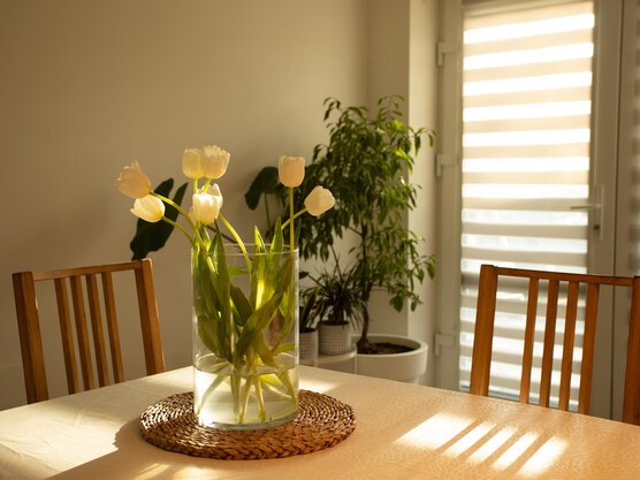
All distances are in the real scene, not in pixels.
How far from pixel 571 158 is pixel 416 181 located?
2.63 ft

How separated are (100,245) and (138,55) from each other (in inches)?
30.1

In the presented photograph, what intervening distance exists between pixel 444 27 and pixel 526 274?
2618 millimetres

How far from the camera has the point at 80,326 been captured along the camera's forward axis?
1966 millimetres

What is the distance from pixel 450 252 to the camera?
4349 millimetres

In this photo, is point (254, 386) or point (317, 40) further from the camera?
point (317, 40)

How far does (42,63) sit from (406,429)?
6.40ft

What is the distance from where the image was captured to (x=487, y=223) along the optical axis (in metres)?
4.21

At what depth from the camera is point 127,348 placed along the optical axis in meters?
3.07

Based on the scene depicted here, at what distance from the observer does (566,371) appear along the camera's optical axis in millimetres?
1882

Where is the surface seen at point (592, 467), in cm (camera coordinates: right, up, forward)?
(46, -39, 133)

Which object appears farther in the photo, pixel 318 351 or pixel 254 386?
pixel 318 351

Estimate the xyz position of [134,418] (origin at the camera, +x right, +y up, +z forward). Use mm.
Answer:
(-385, -369, 1611)

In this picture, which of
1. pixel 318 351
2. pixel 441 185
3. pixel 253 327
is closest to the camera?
pixel 253 327

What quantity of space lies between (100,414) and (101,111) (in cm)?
162

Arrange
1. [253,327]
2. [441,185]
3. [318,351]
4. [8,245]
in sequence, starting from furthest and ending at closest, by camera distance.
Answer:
[441,185], [318,351], [8,245], [253,327]

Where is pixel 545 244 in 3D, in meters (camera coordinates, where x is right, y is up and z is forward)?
(1.16, -0.02, 4.02)

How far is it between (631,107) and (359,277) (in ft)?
4.97

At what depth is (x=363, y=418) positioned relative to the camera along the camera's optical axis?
160cm

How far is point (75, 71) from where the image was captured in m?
2.85

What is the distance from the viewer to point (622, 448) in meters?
1.42

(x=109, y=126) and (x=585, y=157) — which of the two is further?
(x=585, y=157)

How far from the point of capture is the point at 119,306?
10.0 feet
